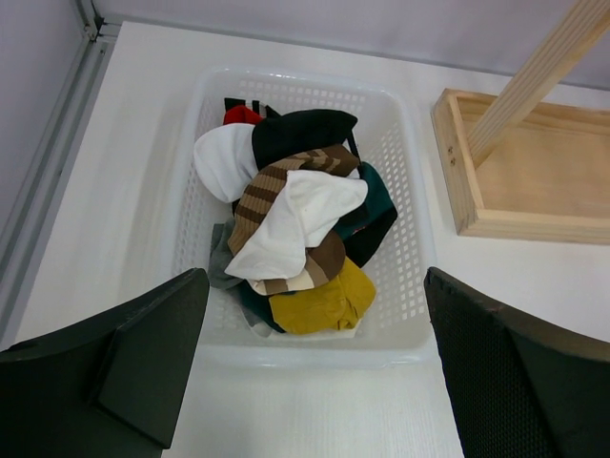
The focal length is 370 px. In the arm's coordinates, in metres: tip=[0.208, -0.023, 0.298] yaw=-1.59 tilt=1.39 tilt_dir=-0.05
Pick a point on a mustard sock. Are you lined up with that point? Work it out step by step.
Mustard sock: at (334, 305)
Where the gripper would land if lowered straight down: (275, 361)
Error right in the picture ~ 0.059 m
Error up in the picture ~ 0.062 m
Picture right, in the arm's axes = (cos(yaw), sin(yaw)) = (cos(-1.59), sin(-1.59)) = (-0.019, -1.000)
Picture up, in the arm's axes = (-sin(yaw), cos(yaw)) = (1.000, -0.019)
Move = error right * picture right + error up * picture up = 0.059 * (-0.019, -1.000) + 0.062 * (1.000, -0.019) = (0.061, -0.060) m
Target = tip + move = (0.208, -0.023) + (0.061, -0.060) = (0.269, -0.083) m
Length of the move = sqrt(0.061**2 + (-0.060)**2) = 0.086 m
Lined up (within 0.02 m)? 0.086 >= 0.02, so no
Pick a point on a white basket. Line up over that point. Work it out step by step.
White basket: at (395, 331)
Where the gripper would land if lowered straight down: (275, 361)
Error right in the picture ~ 0.128 m
Error up in the picture ~ 0.043 m
Picture right, in the arm's axes = (cos(yaw), sin(yaw)) = (cos(-1.59), sin(-1.59)) = (-0.019, -1.000)
Picture up, in the arm's axes = (-sin(yaw), cos(yaw)) = (1.000, -0.019)
Move = error right * picture right + error up * picture up = 0.128 * (-0.019, -1.000) + 0.043 * (1.000, -0.019) = (0.041, -0.129) m
Target = tip + move = (0.208, -0.023) + (0.041, -0.129) = (0.249, -0.152) m
Length of the move = sqrt(0.041**2 + (-0.129)**2) = 0.135 m
Lined up before the move (within 0.02 m)? 0.135 >= 0.02, so no
